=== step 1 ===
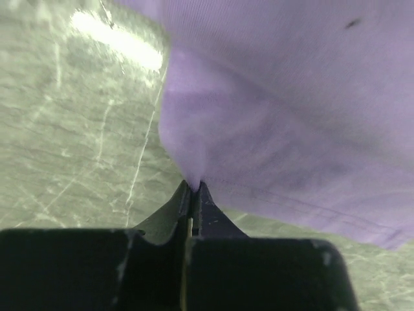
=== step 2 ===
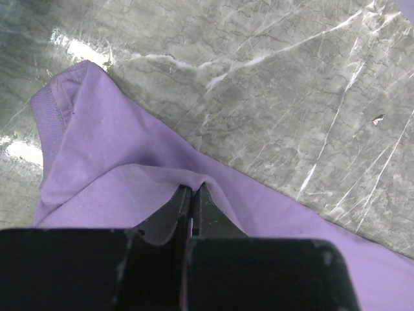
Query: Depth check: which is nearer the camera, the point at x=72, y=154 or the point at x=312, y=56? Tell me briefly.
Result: The point at x=72, y=154, by the look of it.
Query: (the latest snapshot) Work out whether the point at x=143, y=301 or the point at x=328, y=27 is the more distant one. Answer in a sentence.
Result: The more distant is the point at x=328, y=27.
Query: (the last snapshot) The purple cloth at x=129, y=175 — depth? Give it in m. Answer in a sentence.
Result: The purple cloth at x=129, y=175 sits about 0.208 m away.
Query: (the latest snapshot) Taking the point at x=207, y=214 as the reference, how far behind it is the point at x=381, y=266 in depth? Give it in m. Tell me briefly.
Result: Around 0.251 m, I think.
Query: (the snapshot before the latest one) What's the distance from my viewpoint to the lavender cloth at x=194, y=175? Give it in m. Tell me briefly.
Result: Depth: 0.151 m.
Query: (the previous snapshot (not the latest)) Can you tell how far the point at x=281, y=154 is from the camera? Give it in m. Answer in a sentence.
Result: I'd estimate 0.141 m.
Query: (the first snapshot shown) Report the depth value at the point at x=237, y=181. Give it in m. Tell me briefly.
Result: Around 0.154 m.
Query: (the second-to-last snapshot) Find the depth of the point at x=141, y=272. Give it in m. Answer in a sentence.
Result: I'd estimate 0.044 m.
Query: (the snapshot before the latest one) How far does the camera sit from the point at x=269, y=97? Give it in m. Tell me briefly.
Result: Close to 0.121 m.
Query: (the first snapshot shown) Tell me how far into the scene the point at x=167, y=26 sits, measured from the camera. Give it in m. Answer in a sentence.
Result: Its depth is about 0.104 m.
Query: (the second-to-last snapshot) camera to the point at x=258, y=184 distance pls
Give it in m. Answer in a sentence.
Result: It's roughly 0.155 m from the lens.
